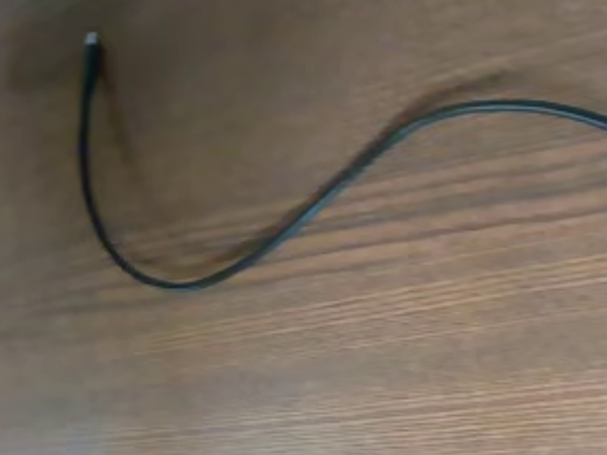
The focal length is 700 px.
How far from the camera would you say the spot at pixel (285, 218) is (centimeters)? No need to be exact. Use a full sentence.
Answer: In camera coordinates, the spot at pixel (285, 218) has a depth of 33 centimeters.
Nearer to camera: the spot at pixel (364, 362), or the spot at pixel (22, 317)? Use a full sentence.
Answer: Of the spot at pixel (364, 362) and the spot at pixel (22, 317), the shallower in depth is the spot at pixel (364, 362).
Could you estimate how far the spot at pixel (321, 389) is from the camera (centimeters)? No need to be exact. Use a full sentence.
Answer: The spot at pixel (321, 389) lies at roughly 32 centimeters from the camera.
